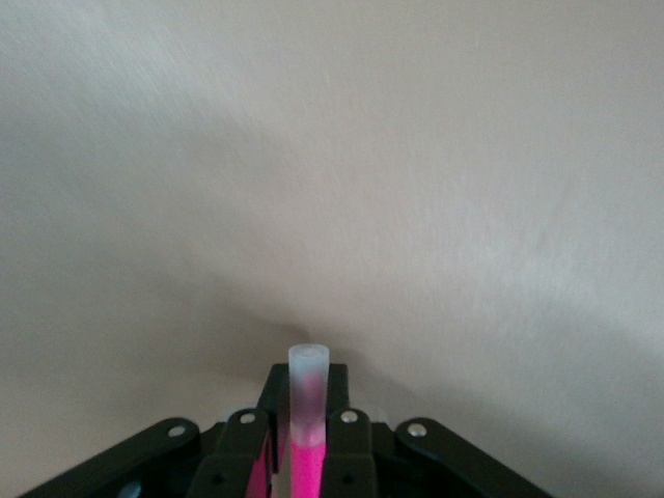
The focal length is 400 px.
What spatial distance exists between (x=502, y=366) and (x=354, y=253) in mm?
88

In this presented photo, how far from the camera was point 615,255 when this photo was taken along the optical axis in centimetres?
18.0

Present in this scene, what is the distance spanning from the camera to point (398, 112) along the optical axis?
0.552 feet

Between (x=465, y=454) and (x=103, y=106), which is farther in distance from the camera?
(x=103, y=106)

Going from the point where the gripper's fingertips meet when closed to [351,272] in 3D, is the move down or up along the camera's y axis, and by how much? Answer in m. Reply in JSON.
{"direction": "up", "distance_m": 0.054}

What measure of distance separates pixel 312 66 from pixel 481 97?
72mm

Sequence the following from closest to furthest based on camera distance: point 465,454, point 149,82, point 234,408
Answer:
point 465,454
point 149,82
point 234,408

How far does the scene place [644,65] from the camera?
16.8 centimetres

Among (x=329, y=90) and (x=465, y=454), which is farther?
(x=329, y=90)

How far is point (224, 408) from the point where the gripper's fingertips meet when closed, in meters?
0.046

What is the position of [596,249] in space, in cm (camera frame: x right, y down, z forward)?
(11.8, -0.2, 18.0)

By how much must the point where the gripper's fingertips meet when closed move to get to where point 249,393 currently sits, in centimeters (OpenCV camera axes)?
(-2.9, 0.2, 2.0)

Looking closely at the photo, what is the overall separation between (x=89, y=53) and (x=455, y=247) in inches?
6.79

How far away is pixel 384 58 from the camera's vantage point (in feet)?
0.541

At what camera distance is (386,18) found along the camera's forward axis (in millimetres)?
163

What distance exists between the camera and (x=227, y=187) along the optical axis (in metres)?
0.171

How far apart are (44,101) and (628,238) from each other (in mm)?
258

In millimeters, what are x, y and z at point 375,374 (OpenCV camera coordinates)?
(18, 55, 185)

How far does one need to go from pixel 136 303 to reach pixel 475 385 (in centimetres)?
15.9

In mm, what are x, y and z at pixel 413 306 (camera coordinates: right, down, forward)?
(35, 24, 181)

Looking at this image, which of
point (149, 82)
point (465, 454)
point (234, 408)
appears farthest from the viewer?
point (234, 408)

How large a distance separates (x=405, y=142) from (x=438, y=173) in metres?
0.020

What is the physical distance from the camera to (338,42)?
0.164 metres

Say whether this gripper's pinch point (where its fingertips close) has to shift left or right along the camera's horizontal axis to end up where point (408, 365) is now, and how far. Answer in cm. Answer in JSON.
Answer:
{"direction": "right", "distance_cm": 4.4}

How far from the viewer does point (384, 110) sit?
0.551 ft

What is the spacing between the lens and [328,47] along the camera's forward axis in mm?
164

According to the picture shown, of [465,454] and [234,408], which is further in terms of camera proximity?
[234,408]
